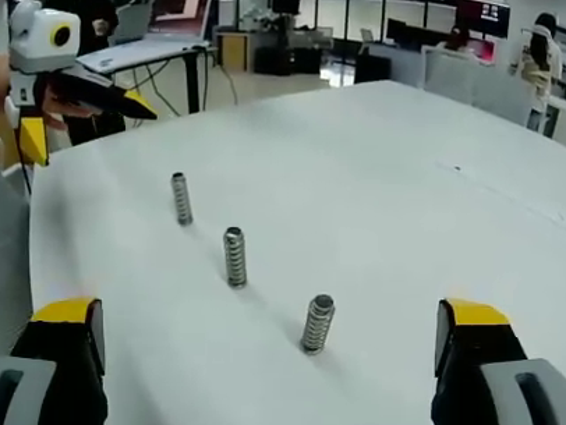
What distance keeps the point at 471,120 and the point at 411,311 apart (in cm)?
75.7

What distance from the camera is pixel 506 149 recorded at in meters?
0.55

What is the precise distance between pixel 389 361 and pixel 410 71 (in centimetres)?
493.5

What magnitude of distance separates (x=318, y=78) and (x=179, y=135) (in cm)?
497.4

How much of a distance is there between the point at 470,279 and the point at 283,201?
22.8 centimetres

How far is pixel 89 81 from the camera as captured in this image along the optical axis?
0.25 meters

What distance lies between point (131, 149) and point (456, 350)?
516 millimetres

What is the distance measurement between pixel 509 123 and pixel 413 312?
94.1cm

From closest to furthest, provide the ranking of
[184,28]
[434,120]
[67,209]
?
1. [67,209]
2. [184,28]
3. [434,120]

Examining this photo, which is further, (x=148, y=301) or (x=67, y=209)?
(x=67, y=209)

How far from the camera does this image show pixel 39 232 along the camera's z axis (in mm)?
265

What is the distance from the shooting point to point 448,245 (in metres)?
0.29

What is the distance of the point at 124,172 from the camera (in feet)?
1.28

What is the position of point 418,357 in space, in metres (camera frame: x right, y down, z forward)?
(0.102, 0.111, 0.186)

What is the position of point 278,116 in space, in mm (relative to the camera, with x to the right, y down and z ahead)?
(-9, -207, 614)

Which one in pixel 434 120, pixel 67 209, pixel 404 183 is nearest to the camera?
pixel 67 209

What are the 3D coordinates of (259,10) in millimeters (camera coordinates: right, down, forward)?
(-388, -3933, 4801)

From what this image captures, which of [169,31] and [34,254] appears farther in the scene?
[169,31]

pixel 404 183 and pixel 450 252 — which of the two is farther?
pixel 404 183

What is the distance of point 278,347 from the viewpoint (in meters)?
0.20

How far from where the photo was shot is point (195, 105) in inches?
34.00

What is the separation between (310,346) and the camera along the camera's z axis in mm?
192

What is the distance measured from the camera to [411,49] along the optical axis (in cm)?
407.0
